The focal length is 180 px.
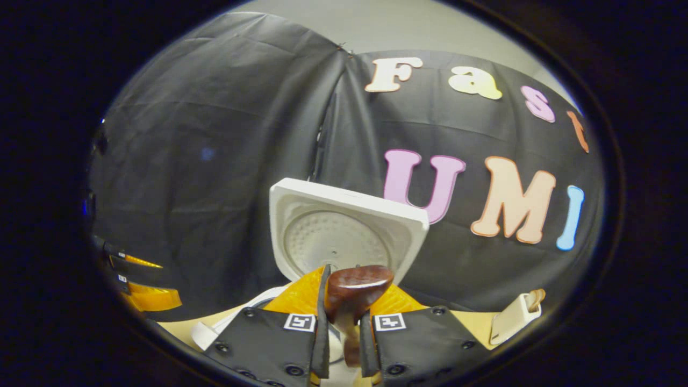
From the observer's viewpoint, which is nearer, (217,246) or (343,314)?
(343,314)

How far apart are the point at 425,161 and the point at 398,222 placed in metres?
0.497

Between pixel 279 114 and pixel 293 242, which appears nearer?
pixel 293 242

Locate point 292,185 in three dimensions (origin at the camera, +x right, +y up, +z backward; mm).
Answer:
(-68, 18, -222)

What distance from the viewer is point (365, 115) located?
2.266ft

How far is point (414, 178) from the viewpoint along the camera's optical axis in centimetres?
60.9

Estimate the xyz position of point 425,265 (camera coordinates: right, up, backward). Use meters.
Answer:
(0.313, -0.291, -0.558)

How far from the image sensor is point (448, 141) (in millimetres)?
525

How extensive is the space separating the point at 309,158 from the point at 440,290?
32.69 inches

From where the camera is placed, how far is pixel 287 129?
647 mm

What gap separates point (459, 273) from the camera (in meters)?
0.487

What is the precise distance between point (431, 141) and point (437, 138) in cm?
2.7

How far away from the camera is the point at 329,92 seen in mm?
724

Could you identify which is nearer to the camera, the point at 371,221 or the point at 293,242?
the point at 371,221

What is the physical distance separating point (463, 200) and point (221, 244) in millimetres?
962

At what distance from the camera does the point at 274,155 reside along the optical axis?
0.641 m

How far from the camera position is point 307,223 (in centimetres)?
23.6

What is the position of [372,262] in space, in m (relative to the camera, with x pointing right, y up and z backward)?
(0.042, -0.104, -0.230)

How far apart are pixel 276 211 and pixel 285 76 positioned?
0.719m

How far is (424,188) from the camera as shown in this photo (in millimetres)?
585

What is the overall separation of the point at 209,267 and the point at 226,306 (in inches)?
11.38

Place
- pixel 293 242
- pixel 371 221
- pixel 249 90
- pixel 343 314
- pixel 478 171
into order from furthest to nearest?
pixel 249 90
pixel 478 171
pixel 293 242
pixel 371 221
pixel 343 314

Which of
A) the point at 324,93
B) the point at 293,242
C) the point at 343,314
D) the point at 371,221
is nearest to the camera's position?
the point at 343,314
